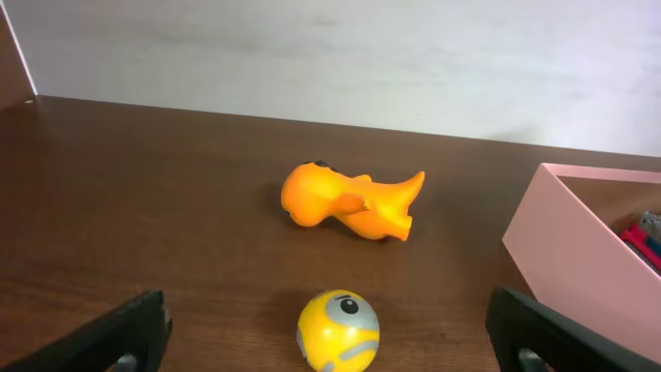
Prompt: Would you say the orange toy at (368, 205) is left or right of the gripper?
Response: Right

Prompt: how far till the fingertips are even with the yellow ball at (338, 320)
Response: 0.088 meters

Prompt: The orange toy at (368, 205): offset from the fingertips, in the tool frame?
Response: Right by 0.034 meters, then down by 0.085 meters, then forward by 0.210 meters

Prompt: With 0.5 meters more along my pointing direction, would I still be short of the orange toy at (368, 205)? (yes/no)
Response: No

